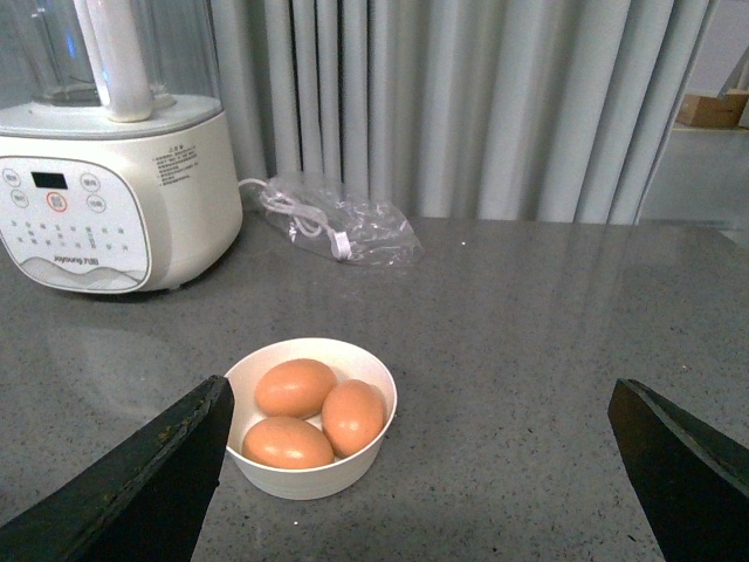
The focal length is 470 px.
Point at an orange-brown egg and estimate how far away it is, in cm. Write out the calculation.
Position in the image: (295, 386)
Edges: (256, 388), (331, 388)
Size in the image = 331 - 256 = 75 px
True size: about 5.3 cm
Distance from the camera = focal length * true size / size in the image = 470 * 5.3 / 75 = 33.2 cm
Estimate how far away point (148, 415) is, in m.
0.348
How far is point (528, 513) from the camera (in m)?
0.282
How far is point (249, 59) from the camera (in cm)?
60.2
